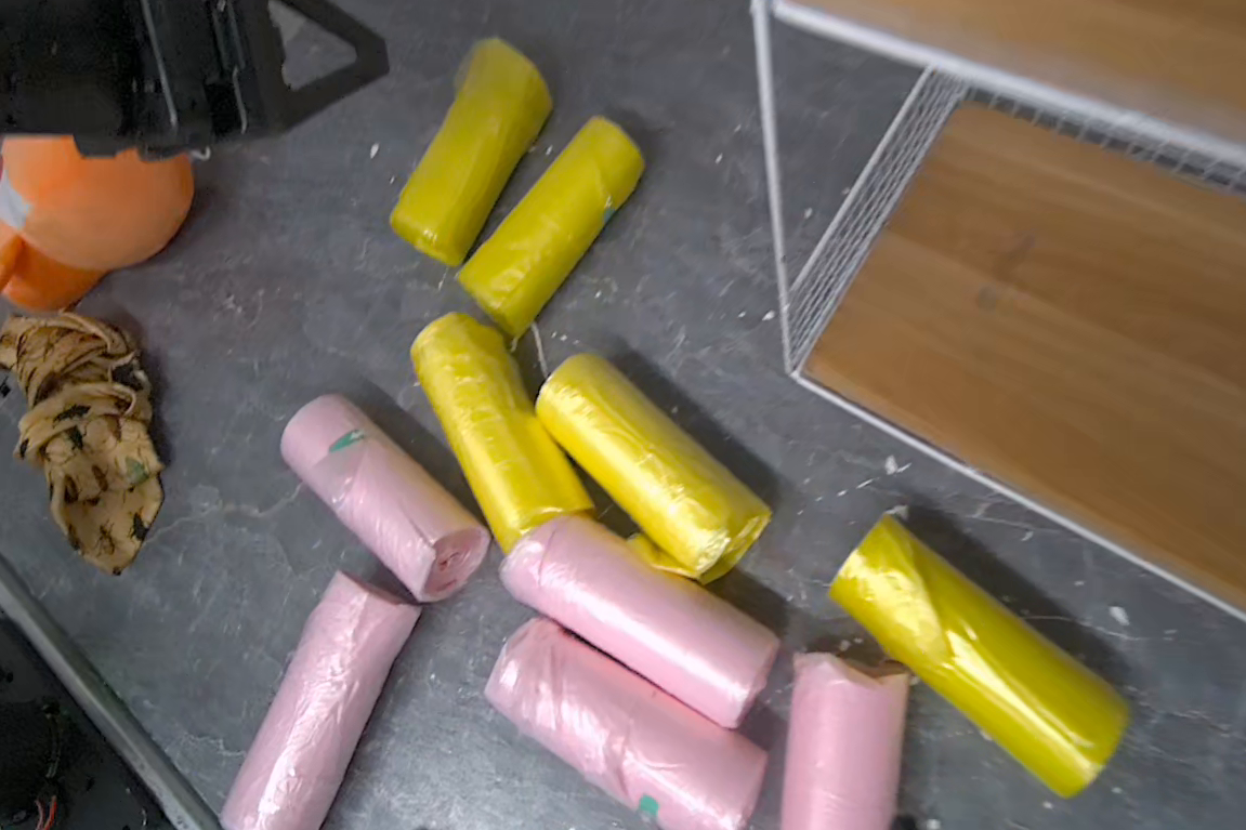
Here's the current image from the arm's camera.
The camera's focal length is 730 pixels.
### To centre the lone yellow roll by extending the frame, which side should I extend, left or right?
right

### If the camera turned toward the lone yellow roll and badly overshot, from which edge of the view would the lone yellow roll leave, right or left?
left

